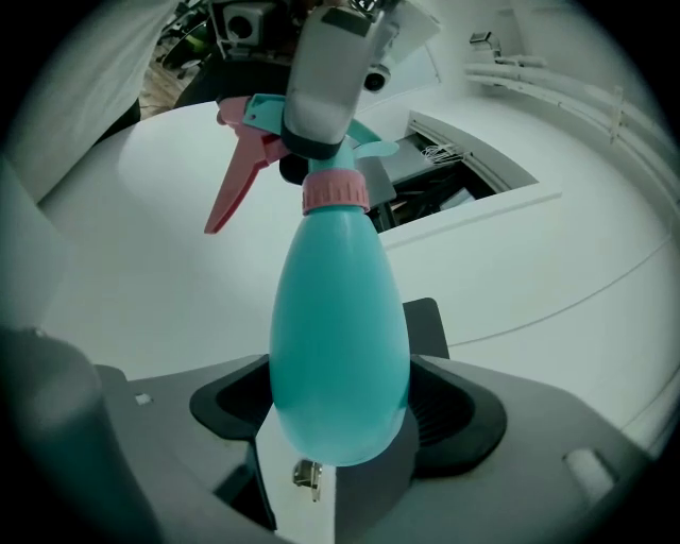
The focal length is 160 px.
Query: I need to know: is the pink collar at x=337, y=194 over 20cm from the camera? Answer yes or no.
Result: no
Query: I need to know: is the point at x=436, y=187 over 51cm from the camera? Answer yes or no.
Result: yes
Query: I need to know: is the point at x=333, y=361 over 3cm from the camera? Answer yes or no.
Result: yes
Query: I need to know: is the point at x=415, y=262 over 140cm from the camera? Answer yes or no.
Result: no
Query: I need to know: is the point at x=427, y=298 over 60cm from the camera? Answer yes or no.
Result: no
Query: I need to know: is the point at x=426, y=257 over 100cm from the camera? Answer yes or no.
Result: no
